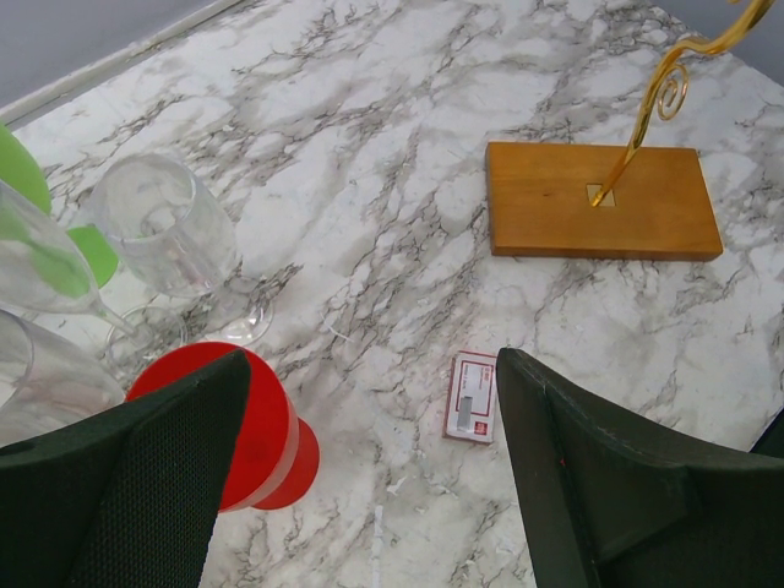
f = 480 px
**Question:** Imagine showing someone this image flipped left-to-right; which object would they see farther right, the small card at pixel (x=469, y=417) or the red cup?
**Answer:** the red cup

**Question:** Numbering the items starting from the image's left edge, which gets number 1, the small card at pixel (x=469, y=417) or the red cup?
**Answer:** the red cup

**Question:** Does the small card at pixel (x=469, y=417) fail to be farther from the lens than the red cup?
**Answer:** no

